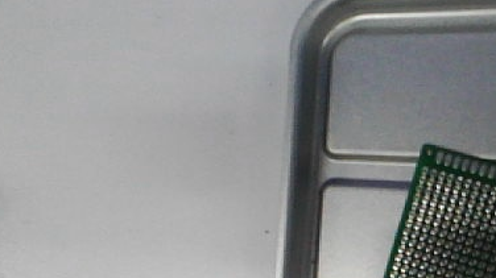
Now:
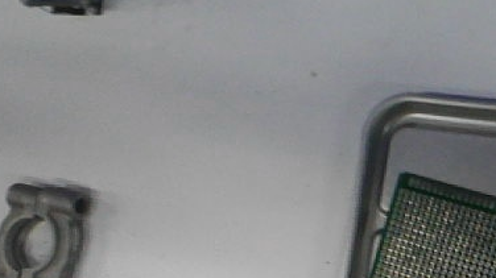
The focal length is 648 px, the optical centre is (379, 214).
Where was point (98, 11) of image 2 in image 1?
out of view
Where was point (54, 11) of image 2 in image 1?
out of view
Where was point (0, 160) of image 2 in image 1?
out of view
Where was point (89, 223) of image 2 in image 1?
out of view
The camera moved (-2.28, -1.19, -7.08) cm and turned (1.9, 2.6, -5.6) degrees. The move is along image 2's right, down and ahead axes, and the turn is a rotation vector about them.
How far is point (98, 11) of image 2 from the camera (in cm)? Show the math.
Match in image 1: out of view, so can't triangulate
Depth by eye ≈ 30.9 cm
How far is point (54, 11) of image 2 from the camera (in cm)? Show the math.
Match in image 1: out of view, so can't triangulate
Depth by eye ≈ 31.4 cm
